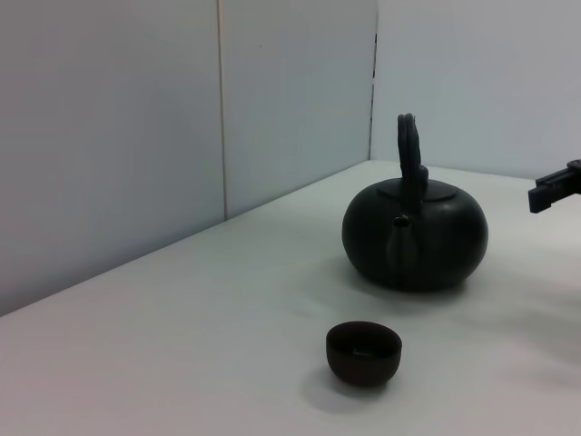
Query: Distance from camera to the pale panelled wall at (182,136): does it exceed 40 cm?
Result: yes
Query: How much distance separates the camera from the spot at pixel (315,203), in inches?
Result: 30.3 in
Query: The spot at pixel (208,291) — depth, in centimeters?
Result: 51.3 cm
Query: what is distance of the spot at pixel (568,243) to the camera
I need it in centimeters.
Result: 61.7 cm
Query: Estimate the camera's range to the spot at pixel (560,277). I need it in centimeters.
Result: 53.5 cm
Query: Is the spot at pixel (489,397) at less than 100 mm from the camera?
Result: no
